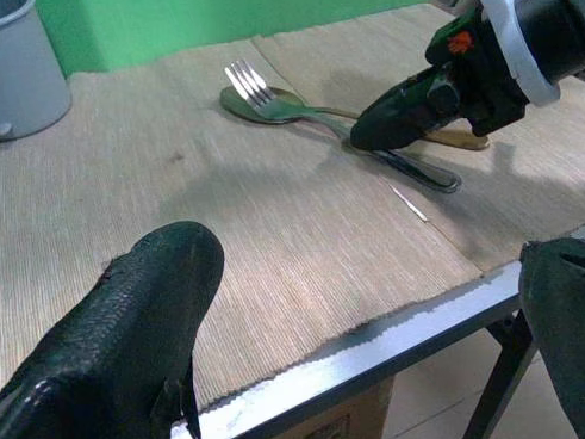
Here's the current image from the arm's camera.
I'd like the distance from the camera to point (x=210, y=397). 20.5 centimetres
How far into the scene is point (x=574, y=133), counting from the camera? 33.0 centimetres
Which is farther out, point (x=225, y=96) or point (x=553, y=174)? point (x=225, y=96)
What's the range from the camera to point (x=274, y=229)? 27.2 centimetres
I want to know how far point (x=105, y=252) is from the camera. 26.9 centimetres
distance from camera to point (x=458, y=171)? 30.3 centimetres
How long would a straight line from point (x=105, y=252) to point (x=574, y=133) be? 31.8 centimetres
